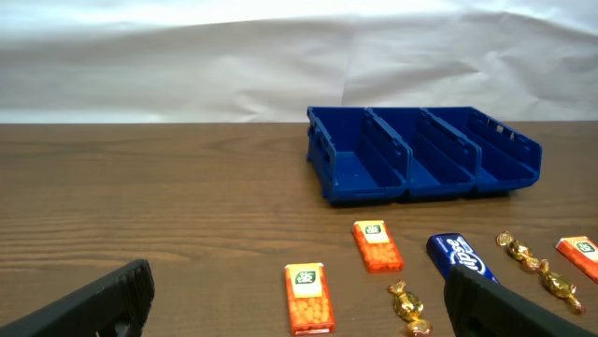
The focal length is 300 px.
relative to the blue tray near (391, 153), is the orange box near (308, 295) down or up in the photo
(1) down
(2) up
(1) down
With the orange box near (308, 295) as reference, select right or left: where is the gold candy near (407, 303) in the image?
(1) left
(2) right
(2) right
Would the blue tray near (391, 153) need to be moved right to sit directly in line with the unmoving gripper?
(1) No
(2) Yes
(1) No
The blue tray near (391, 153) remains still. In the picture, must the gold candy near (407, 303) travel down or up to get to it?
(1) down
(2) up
(2) up
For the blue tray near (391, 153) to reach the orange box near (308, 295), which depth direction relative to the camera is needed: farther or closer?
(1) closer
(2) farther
(1) closer
